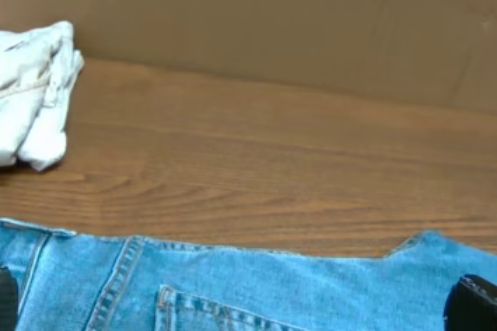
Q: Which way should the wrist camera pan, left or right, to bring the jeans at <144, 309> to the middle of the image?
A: Left.
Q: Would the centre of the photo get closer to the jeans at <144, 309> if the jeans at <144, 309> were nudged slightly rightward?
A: Yes.
